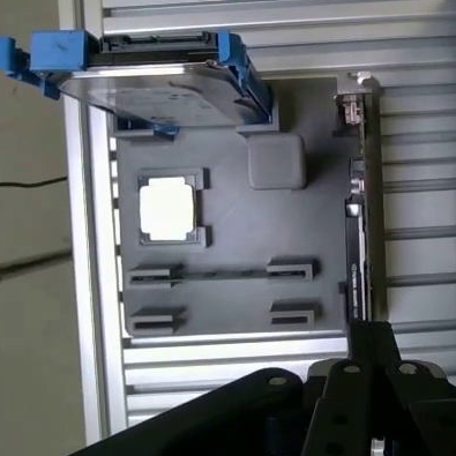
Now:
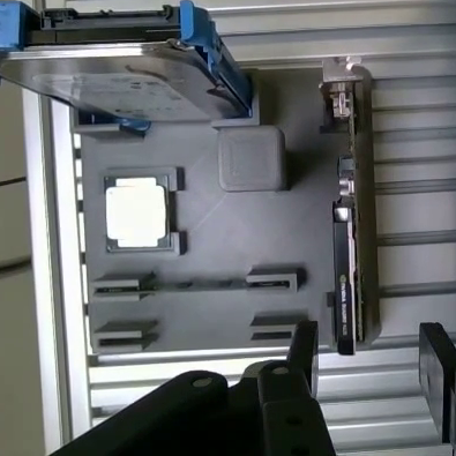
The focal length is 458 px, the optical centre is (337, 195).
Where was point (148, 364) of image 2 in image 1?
[177, 346]
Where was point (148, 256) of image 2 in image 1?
[177, 249]
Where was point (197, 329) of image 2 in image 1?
[222, 315]
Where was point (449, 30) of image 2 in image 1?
[451, 42]
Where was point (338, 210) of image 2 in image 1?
[350, 207]
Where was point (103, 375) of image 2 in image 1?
[136, 356]
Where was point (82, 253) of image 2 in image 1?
[117, 245]
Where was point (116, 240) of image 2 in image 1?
[148, 234]
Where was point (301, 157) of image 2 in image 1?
[317, 159]
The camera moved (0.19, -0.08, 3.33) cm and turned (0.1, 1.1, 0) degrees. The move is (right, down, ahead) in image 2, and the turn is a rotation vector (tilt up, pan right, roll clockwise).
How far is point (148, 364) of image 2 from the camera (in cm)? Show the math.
In image 1: (177, 346)
Lens distortion: small
Corrected for the turn = (177, 346) rotated by (-0.1, -1.1, 0) degrees = (167, 348)
Disparity in x = 167 - 148 = 19 px
Pixels from centre = 167 - 337 = -170 px
Depth = (focal length × move right - pixels from centre × move ahead) / disparity = (458 × 0.19 - (-170) × 3.33) / 19 = (87.02 - (-566.1)) / 19 = 653.12 / 19 = 34.4 cm
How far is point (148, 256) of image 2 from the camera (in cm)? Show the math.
In image 1: (177, 249)
Lens distortion: small
Corrected for the turn = (177, 249) rotated by (-0.1, -1.1, 0) degrees = (167, 250)
Disparity in x = 167 - 148 = 19 px
Pixels from centre = 167 - 337 = -170 px
Depth = (focal length × move right - pixels from centre × move ahead) / disparity = (458 × 0.19 - (-170) × 3.33) / 19 = (87.02 - (-566.1)) / 19 = 653.12 / 19 = 34.4 cm
